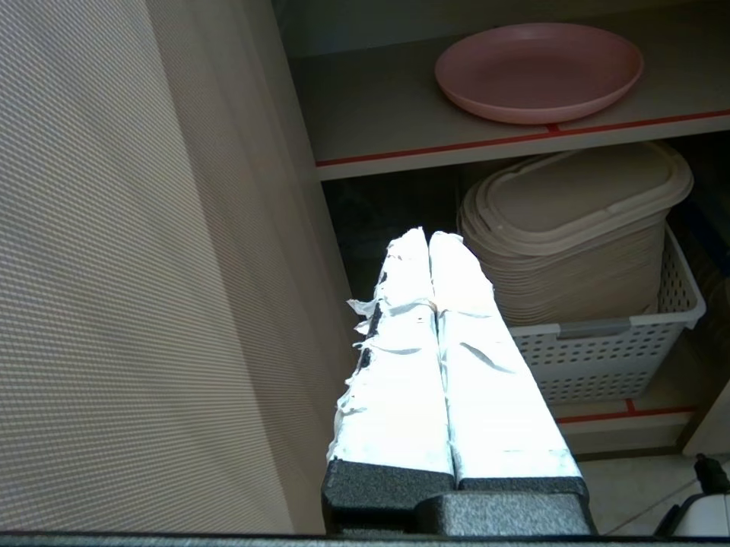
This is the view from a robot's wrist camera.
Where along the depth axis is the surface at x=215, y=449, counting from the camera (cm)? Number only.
23.0
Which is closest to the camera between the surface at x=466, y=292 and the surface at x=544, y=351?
surface at x=466, y=292
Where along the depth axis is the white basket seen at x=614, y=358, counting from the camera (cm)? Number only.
59.9
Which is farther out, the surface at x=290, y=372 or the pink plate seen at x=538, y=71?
pink plate seen at x=538, y=71
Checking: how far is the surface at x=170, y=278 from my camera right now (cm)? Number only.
20.0
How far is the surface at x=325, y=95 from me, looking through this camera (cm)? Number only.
56.0
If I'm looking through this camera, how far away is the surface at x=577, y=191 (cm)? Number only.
51.9
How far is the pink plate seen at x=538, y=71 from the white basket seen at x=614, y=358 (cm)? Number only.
35.5
